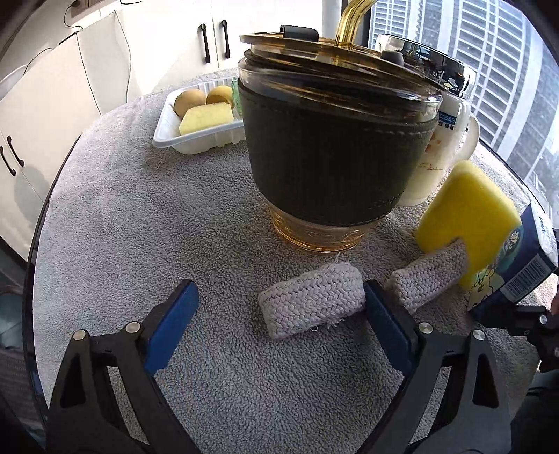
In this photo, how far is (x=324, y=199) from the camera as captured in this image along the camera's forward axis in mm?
80

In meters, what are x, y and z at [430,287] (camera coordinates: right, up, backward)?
(0.082, -0.034, -0.091)

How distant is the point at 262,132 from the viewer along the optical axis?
0.07m

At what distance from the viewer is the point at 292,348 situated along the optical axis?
96mm

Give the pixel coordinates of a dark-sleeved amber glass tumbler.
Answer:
(331, 147)

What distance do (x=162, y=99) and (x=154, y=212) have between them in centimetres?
33.3

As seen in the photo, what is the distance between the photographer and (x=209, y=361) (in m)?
0.09

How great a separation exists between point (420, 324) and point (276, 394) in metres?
0.07

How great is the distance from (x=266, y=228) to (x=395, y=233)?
91 millimetres

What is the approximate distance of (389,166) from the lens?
2.57 inches

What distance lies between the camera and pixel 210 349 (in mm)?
95

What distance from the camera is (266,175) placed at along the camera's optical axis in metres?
0.09

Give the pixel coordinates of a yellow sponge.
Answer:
[464,213]

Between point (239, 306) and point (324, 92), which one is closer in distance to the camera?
point (324, 92)

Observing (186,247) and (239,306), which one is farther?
(186,247)

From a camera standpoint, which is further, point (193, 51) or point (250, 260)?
point (193, 51)

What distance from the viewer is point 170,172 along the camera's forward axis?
7.10 inches

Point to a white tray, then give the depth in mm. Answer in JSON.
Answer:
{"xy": [195, 136], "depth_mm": 163}

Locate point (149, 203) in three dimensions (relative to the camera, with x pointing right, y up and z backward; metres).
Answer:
(-0.108, 0.017, -0.159)

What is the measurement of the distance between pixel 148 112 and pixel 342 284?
39.5 cm
